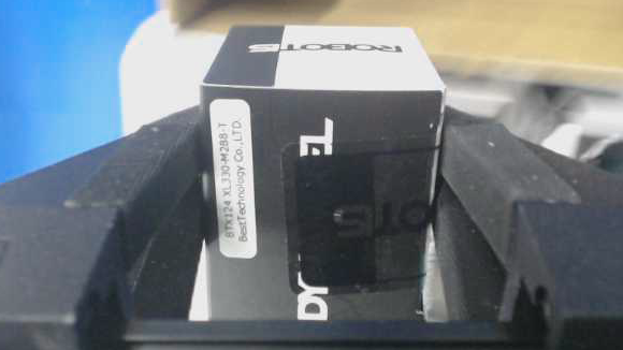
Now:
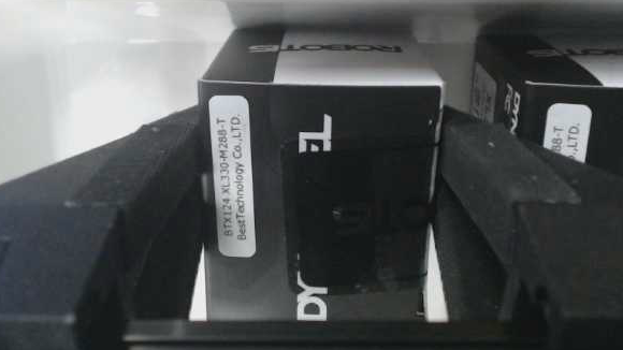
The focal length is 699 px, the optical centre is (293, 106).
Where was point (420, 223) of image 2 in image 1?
moved
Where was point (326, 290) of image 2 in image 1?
moved
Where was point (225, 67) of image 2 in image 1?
moved
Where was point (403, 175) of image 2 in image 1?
moved
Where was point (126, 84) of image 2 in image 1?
hidden
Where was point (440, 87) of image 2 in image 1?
moved
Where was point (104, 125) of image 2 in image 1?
hidden
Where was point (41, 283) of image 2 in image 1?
on the gripper
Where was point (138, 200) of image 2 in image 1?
on the gripper
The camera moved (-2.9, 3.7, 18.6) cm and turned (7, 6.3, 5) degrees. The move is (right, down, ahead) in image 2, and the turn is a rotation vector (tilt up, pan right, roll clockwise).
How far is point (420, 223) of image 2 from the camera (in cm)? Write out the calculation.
In image 1: it moved, so can't triangulate
Estimated depth ≈ 13.7 cm
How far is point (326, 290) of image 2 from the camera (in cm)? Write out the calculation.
In image 1: it moved, so can't triangulate
Estimated depth ≈ 14.3 cm
